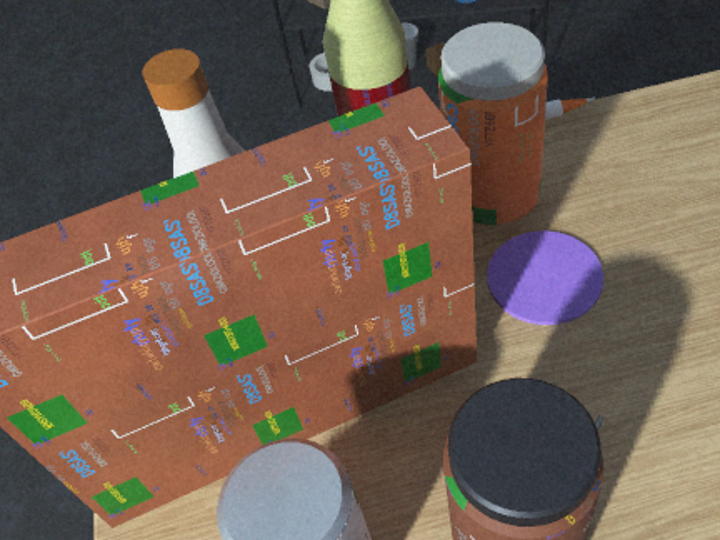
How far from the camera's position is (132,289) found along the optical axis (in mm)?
365

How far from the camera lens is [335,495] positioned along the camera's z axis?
372 millimetres

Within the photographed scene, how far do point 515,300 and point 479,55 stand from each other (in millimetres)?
177

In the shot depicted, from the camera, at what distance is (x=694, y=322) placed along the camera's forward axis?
1.774 feet

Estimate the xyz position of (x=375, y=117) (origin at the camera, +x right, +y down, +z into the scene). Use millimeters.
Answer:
(9, -80, 409)

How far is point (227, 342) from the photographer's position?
0.420 m

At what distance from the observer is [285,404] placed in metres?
0.485

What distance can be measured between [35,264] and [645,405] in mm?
378

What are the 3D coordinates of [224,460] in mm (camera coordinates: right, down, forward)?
(-87, 122, 504)

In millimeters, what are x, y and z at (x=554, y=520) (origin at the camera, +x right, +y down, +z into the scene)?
(89, 115, 352)

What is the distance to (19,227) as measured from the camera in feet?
6.342

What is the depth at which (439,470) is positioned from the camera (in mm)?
500

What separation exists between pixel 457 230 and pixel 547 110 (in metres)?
0.297

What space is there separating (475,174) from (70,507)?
1.189 meters

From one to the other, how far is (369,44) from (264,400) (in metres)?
0.253

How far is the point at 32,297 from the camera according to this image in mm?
363

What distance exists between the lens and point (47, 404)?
39.8cm
